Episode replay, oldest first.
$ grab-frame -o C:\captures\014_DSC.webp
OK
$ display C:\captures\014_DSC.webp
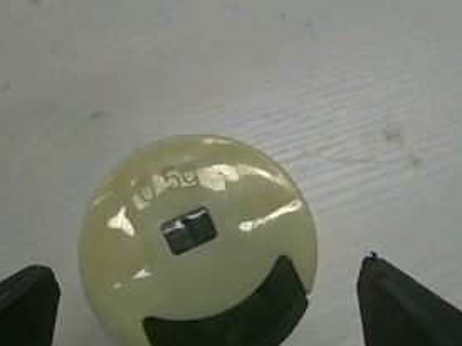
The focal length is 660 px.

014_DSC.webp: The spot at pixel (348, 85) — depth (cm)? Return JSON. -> {"estimate_cm": 24.6}
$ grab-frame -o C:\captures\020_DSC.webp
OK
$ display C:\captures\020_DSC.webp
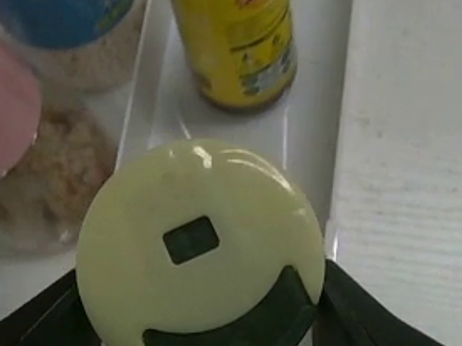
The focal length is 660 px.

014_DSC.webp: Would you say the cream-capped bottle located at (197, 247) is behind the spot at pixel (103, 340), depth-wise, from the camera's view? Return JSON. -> {"estimate": false}
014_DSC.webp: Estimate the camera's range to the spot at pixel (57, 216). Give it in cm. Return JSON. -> {"estimate_cm": 23.4}
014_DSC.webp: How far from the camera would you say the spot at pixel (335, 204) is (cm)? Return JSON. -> {"estimate_cm": 23.7}
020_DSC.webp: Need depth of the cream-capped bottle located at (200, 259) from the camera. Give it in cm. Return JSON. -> {"estimate_cm": 11.8}
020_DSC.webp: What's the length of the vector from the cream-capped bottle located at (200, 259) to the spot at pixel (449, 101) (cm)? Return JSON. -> {"estimate_cm": 18.8}
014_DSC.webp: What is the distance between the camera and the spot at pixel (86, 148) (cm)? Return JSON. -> {"estimate_cm": 23.9}
